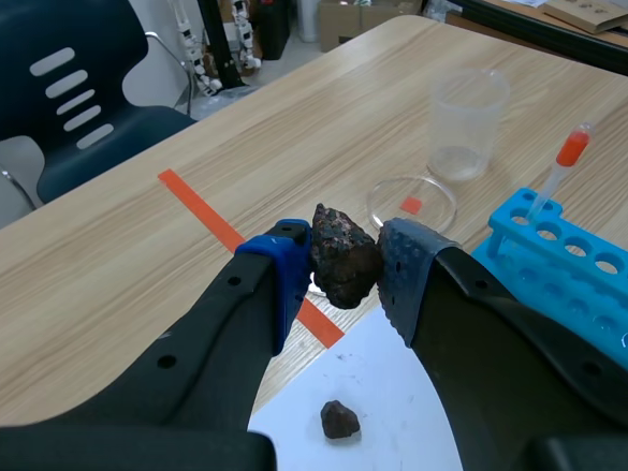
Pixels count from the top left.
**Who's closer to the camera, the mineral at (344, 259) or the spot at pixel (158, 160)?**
Should be the mineral at (344, 259).

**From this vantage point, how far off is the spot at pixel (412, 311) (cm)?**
Somewhere near 12.4 centimetres.

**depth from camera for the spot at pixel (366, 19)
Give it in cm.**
About 209.9 centimetres.

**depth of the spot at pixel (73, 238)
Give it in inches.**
About 18.5 inches from the camera.

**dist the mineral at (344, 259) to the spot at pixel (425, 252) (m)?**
I'd say 0.031 metres.

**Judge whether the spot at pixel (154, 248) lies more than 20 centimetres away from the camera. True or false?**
True.

